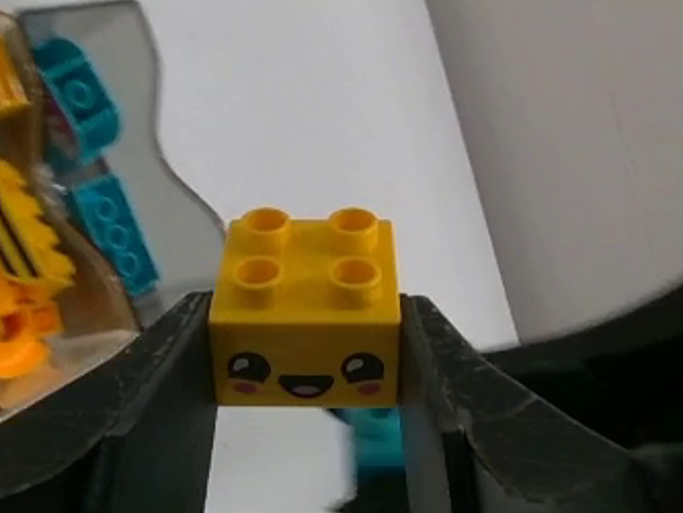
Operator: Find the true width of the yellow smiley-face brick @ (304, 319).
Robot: approx. 0.031 metres
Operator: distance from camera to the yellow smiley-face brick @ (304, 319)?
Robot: approx. 0.129 metres
